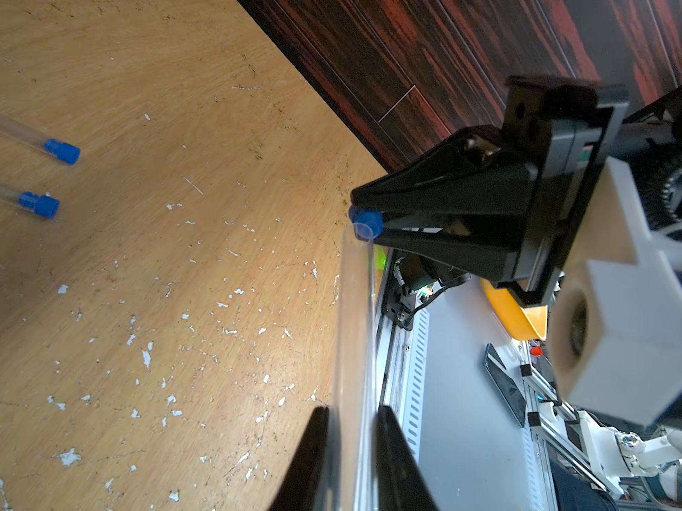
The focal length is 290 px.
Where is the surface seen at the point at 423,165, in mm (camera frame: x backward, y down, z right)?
(-158, -47, 46)

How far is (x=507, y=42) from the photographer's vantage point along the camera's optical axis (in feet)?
1.699

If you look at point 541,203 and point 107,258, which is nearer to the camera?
point 541,203

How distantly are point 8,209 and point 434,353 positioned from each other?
0.566m

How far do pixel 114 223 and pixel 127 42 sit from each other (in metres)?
0.243

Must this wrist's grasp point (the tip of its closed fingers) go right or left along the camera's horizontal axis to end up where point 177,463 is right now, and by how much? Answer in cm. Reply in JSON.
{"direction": "left", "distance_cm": 13.9}

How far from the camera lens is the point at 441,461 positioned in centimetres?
43.1

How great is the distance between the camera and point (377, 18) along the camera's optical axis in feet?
1.798

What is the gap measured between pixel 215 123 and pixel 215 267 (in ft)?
0.680

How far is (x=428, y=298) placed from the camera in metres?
0.568

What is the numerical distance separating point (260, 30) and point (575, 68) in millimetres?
600

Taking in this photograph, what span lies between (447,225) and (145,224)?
29.4cm

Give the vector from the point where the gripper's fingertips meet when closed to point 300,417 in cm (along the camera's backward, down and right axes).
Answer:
(-23.1, 12.2, -4.8)

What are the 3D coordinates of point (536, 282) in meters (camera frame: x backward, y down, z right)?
(-0.151, 0.013, 0.105)

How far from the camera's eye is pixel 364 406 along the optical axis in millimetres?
97

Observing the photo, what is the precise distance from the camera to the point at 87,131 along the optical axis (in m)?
0.295

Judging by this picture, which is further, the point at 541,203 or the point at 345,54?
the point at 345,54

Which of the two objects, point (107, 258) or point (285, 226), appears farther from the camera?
point (285, 226)

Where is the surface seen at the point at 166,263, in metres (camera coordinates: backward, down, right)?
(-0.296, 0.008, -0.177)

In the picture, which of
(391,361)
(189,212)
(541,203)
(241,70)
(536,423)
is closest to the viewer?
(541,203)

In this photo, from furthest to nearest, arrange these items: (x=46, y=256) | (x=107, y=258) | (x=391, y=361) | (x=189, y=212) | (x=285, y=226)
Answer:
(x=391, y=361)
(x=285, y=226)
(x=189, y=212)
(x=107, y=258)
(x=46, y=256)

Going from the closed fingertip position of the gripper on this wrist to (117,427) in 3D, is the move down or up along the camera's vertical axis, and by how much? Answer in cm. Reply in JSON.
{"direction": "down", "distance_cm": 7.4}

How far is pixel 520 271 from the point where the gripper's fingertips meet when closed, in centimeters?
11.0

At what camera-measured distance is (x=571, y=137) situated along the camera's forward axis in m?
0.112

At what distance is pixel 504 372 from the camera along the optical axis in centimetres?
65.1

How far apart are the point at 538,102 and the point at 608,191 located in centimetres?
4.7

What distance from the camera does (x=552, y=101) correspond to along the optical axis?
123mm
